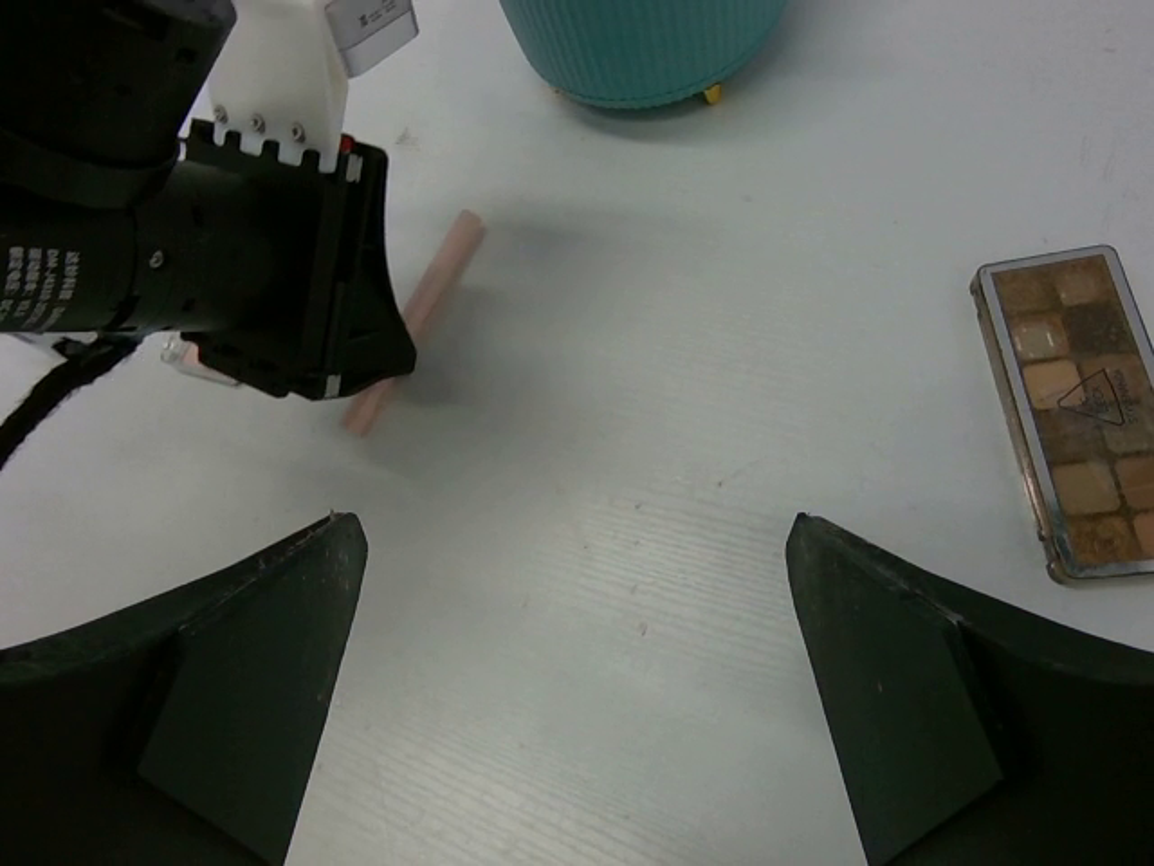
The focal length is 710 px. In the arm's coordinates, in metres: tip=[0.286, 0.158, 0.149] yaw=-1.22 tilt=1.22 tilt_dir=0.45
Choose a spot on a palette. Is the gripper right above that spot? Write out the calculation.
Palette: pixel (1080, 412)
Going straight down, the gripper lands at: (671, 607)
Gap right in the picture: about 0.159 m
Gap up in the picture: about 0.068 m
Picture right, in the arm's axes = (cos(yaw), sin(yaw)) = (cos(-1.22), sin(-1.22)) = (0.344, -0.939)
Picture up, in the arm's axes = (-sin(yaw), cos(yaw)) = (0.939, 0.344)
Move = gap right * picture right + gap up * picture up = 0.159 * (0.344, -0.939) + 0.068 * (0.939, 0.344) = (0.119, -0.126) m
Goal = tip + move = (0.286, 0.158) + (0.119, -0.126) = (0.405, 0.032) m
Distance to move = sqrt(0.119^2 + (-0.126)^2) = 0.173 m
Lined up (within 0.02 m)? 0.173 >= 0.02, so no
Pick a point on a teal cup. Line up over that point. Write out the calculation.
Teal cup: pixel (635, 44)
Going straight down, the gripper lands at: (671, 607)
Gap right in the picture: about 0.003 m
Gap up in the picture: about 0.238 m
Picture right, in the arm's axes = (cos(yaw), sin(yaw)) = (cos(-1.22), sin(-1.22)) = (0.344, -0.939)
Picture up, in the arm's axes = (-sin(yaw), cos(yaw)) = (0.939, 0.344)
Move = gap right * picture right + gap up * picture up = 0.003 * (0.344, -0.939) + 0.238 * (0.939, 0.344) = (0.225, 0.079) m
Goal = tip + move = (0.286, 0.158) + (0.225, 0.079) = (0.511, 0.237) m
Distance to move = sqrt(0.225^2 + 0.079^2) = 0.238 m
Already lined up (within 0.02 m)? 0.238 >= 0.02, so no
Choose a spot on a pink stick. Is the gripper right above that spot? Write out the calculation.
Pink stick: pixel (442, 271)
Going straight down, the gripper lands at: (671, 607)
Gap right in the picture: about -0.112 m
Gap up in the picture: about 0.175 m
Picture right, in the arm's axes = (cos(yaw), sin(yaw)) = (cos(-1.22), sin(-1.22)) = (0.344, -0.939)
Picture up, in the arm's axes = (-sin(yaw), cos(yaw)) = (0.939, 0.344)
Move = gap right * picture right + gap up * picture up = -0.112 * (0.344, -0.939) + 0.175 * (0.939, 0.344) = (0.126, 0.165) m
Goal = tip + move = (0.286, 0.158) + (0.126, 0.165) = (0.412, 0.323) m
Distance to move = sqrt(0.126^2 + 0.165^2) = 0.208 m
Lined up (within 0.02 m)? 0.208 >= 0.02, so no
